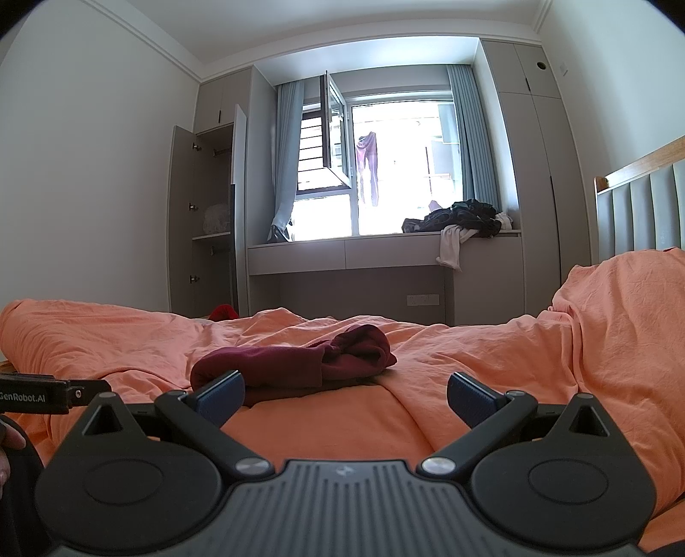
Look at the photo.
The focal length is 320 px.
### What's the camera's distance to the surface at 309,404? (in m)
Roughly 0.304 meters from the viewpoint.

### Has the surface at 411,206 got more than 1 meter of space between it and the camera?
Yes

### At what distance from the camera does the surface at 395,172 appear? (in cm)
265.4 centimeters, roughly.

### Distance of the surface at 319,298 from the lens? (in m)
Approximately 2.430 meters.

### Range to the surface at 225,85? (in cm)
Around 200.6 centimeters.

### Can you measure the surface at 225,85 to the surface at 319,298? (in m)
About 1.931 meters.

